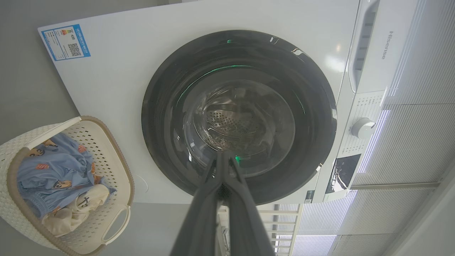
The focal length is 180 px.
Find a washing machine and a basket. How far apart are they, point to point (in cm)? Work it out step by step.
Washing machine: pixel (253, 78), depth ~ 40.1 cm
Basket: pixel (84, 242), depth ~ 39.9 cm
Difference in the image plane ~ 55.4 cm
Depth difference = 40.1 - 39.9 = 0.2 cm
Total distance = sqrt(difference in the image plane**2 + depth difference**2) = sqrt(55.4**2 + 0.2**2) = 55.4 cm
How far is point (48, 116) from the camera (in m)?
0.409
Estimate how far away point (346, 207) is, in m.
2.015
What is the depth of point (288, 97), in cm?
41.2
